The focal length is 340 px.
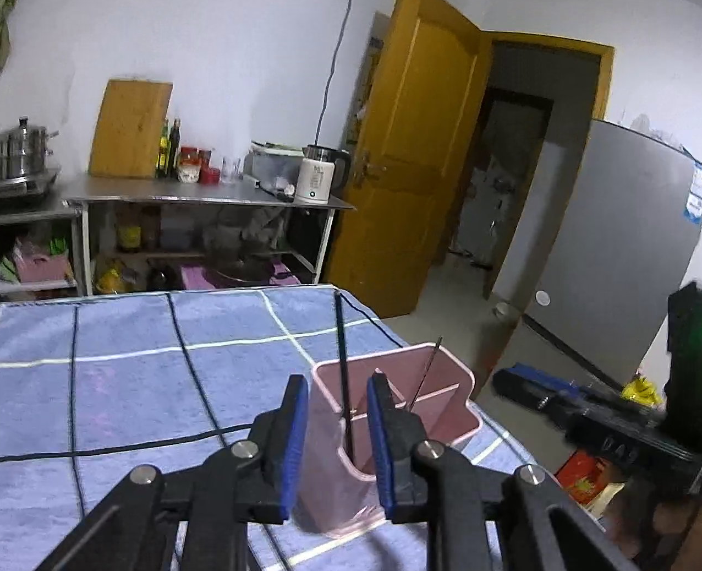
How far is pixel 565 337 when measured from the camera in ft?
3.259

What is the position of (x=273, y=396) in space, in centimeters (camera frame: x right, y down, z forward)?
(-9.4, 13.6, 39.3)

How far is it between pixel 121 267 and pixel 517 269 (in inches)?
119.02

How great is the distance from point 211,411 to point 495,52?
3.820m

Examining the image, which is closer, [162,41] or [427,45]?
[162,41]

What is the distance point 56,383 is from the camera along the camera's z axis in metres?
0.279

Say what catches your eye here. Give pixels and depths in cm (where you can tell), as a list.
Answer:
- pink utensil caddy [445,398]: 30.6 cm
- grey refrigerator [615,260]: 84.0 cm
- open yellow door [417,139]: 164.0 cm
- black chopstick [343,359]

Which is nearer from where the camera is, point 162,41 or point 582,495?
point 582,495

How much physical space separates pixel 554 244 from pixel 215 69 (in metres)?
1.581

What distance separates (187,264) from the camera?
1442 millimetres

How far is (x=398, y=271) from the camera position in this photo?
203.2cm

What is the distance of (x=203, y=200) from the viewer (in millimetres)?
1089

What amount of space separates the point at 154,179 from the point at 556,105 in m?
3.077

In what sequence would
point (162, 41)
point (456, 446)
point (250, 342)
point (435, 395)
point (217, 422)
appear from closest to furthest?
point (456, 446)
point (435, 395)
point (217, 422)
point (250, 342)
point (162, 41)

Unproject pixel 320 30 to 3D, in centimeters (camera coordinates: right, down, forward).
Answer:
(-14.0, -132.6, 139.0)

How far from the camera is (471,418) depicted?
0.295 m

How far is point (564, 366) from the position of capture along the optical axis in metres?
0.984

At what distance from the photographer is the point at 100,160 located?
108.6cm
